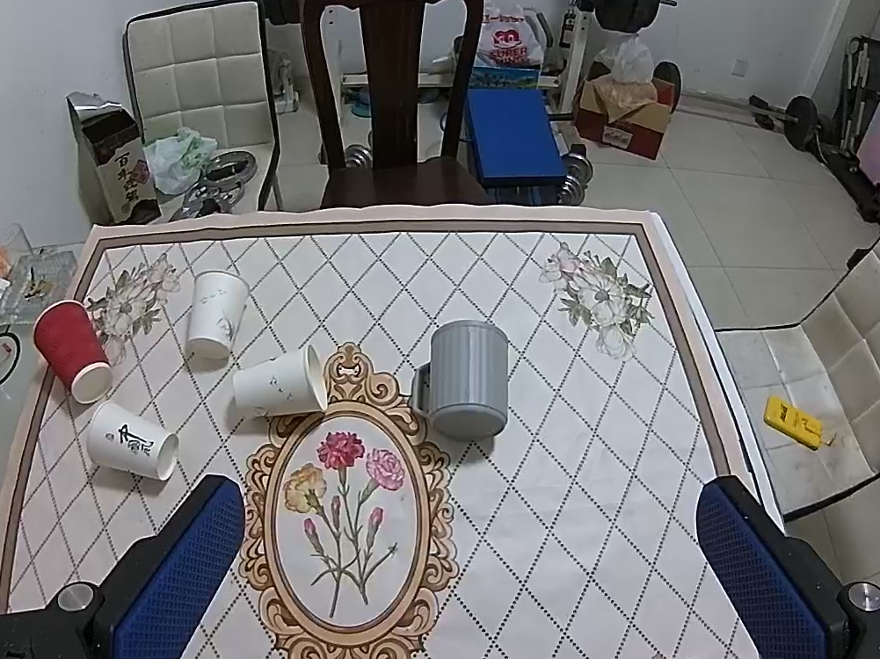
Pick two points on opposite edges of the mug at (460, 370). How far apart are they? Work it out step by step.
Actual span ~ 12.3 cm
Endpoints: (459, 440), (461, 320)
Span in the image = sqrt((461 - 459)**2 + (440 - 320)**2) = 120 px
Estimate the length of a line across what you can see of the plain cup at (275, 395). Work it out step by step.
Actual span ~ 5.8 cm
Endpoints: (270, 360), (279, 416)
Span in the image = sqrt((279 - 270)**2 + (416 - 360)**2) = 57 px
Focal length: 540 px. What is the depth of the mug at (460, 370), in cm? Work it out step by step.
Depth = focal length * actual span / span in the image = 540 * 12.3 / 120 = 55.4 cm
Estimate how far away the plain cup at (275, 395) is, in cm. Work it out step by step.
Depth = focal length * actual span / span in the image = 540 * 5.8 / 57 = 54.9 cm
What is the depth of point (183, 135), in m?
1.195
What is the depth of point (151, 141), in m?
1.280
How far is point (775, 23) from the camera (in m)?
2.147
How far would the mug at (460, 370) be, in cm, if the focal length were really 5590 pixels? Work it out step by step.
Depth = focal length * actual span / span in the image = 5590 * 12.3 / 120 = 573.0 cm
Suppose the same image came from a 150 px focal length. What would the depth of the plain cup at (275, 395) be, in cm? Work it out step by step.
Depth = focal length * actual span / span in the image = 150 * 5.8 / 57 = 15.3 cm
